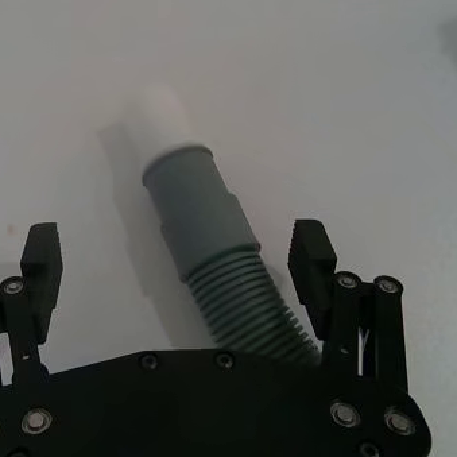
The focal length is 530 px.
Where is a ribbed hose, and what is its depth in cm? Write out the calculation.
Pixel: (248, 318)
Opposite edges: (216, 341), (282, 300)
Span in the image = √((282 − 216)² + (341 − 300)²) = 78 px
True span ≈ 2.4 cm
Depth = focal length × true span / span in the image = 530 × 2.4 / 78 = 16.3 cm
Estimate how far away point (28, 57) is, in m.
0.24
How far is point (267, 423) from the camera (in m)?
0.11
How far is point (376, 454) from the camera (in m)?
0.10
